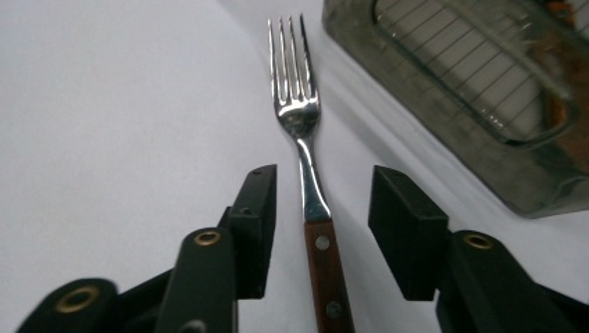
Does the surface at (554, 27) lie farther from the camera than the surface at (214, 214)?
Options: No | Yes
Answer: No
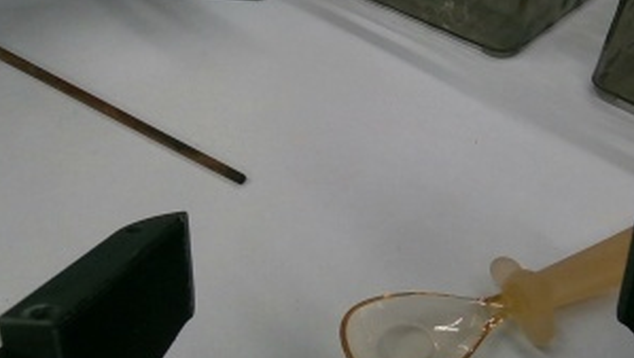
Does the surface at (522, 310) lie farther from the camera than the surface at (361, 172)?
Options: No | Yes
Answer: No
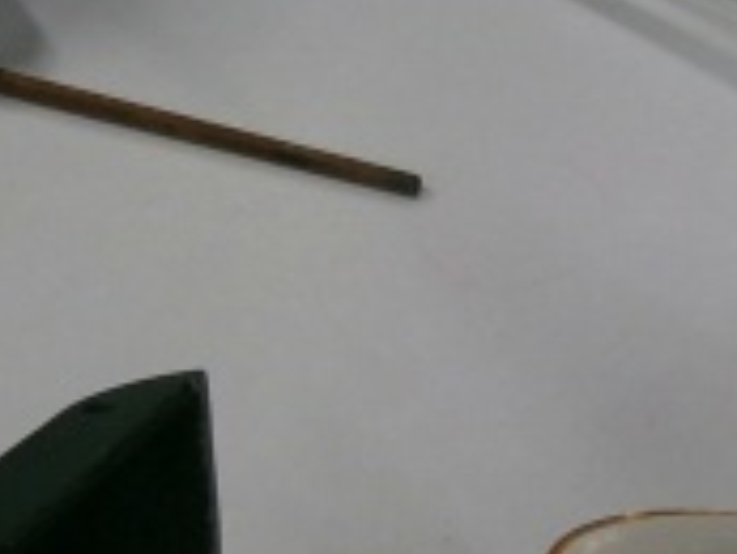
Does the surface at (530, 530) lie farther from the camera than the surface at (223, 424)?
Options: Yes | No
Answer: No
